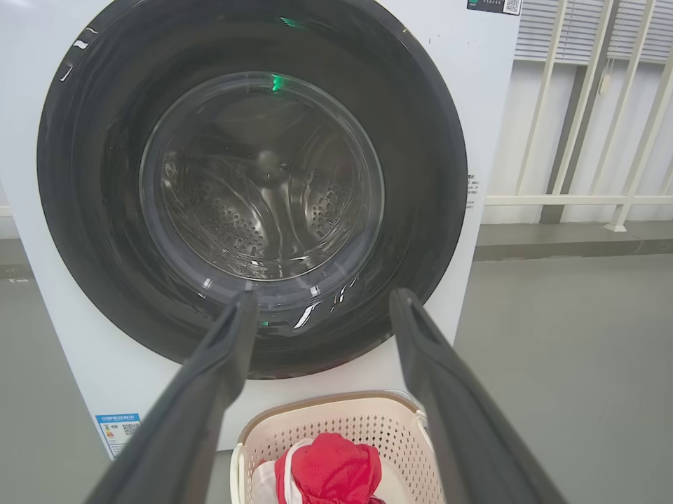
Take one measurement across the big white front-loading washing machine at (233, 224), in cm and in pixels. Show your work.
Physical size ≈ 59.1 cm
Edge pixels: (17, 224), (479, 224)
Size in pixels = 479 - 17 = 462 px
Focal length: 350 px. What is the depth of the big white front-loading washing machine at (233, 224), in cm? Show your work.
Depth = focal length · physical size / size in pixels = 350 · 59.1 / 462 = 44.8 cm
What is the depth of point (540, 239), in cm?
150.6
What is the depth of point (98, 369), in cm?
50.0
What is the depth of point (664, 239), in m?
1.43
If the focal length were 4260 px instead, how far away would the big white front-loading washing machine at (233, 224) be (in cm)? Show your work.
Depth = focal length · physical size / size in pixels = 4260 · 59.1 / 462 = 544.9 cm
